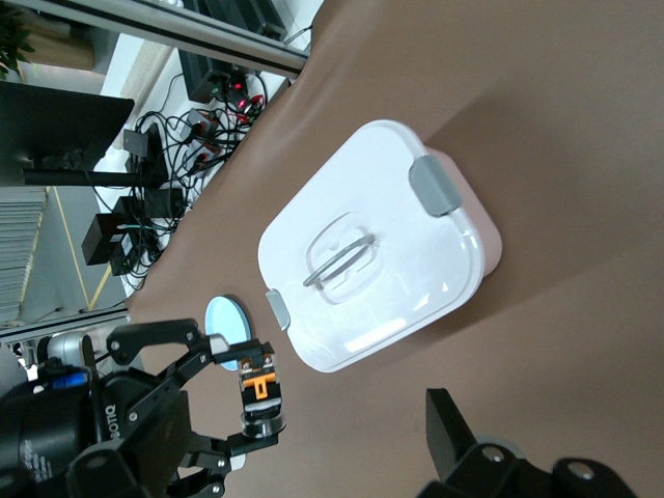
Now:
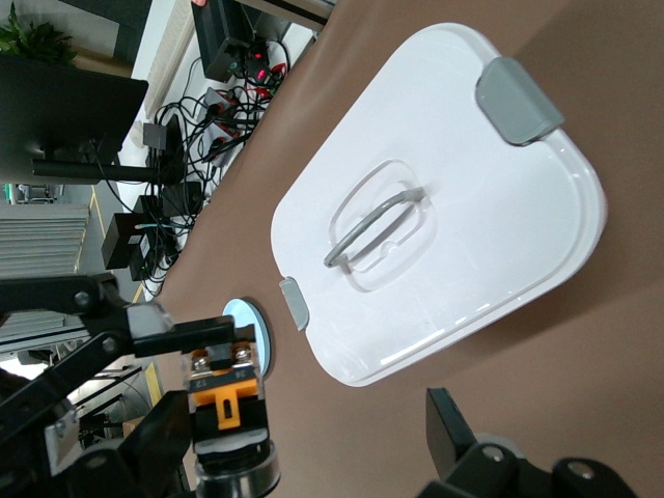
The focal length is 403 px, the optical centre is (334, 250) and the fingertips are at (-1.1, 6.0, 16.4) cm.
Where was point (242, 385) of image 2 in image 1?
[268, 376]
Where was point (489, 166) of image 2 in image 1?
[417, 226]
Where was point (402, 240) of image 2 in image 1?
[359, 269]
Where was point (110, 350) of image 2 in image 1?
[203, 361]
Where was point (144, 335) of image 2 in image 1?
[218, 352]
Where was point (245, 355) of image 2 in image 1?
[269, 360]
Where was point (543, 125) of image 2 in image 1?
[448, 206]
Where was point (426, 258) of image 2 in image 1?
[376, 284]
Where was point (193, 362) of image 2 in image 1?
[242, 365]
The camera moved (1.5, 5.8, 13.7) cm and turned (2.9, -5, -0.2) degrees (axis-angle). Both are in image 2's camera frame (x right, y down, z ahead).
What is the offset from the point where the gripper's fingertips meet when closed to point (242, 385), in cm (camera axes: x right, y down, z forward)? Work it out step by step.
Same point in image 1: (268, 376)
Lens distortion: small
With the camera's turn undone = (268, 376) rotated by (-2.9, 5, 0.2) degrees = (302, 397)
Disparity in x = 302 - 242 = 60 px
Pixels from centre = 302 - 334 = -32 px
Depth = (focal length × move right - pixels from centre × move ahead) / disparity = (403 × 1.5 - (-32) × 13.7) / 60 = (604.5 - (-438.4)) / 60 = 1042.9 / 60 = 17.4 cm
Right of the camera = (x - centre x) × depth / focal length = (242 - 334) × 17.4 / 403 = -4.0 cm
Down from the camera = (y - centre y) × depth / focal length = (385 - 250) × 17.4 / 403 = 5.8 cm
Offset = (right, down, depth) - fingertips = (-4.0, 5.8, 17.4) - (-1.1, 6.0, 16.4) = (-2.9, -0.2, 1.0) cm
Would the fingertips close on that exact spot? maybe
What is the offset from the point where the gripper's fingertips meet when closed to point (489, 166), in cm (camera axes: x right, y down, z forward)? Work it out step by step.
Same point in image 1: (417, 226)
Lens distortion: small
With the camera's turn undone = (417, 226) rotated by (-2.9, 5, 0.2) degrees = (454, 246)
Disparity in y = 246 - 166 = 80 px
Pixels from centre = 246 - 250 = -4 px
Depth = (focal length × move down - pixels from centre × move ahead) / disparity = (403 × 5.8 - (-4) × 13.7) / 80 = (2337.4 - (-54.8)) / 80 = 2392.2 / 80 = 29.9 cm
Right of the camera = (x - centre x) × depth / focal length = (489 - 334) × 29.9 / 403 = 11.5 cm
Down from the camera = (y - centre y) × depth / focal length = (166 - 250) × 29.9 / 403 = -6.2 cm
Offset = (right, down, depth) - fingertips = (11.5, -6.2, 29.9) - (-1.1, 6.0, 16.4) = (12.6, -12.2, 13.5) cm
Would the fingertips close on that exact spot? no
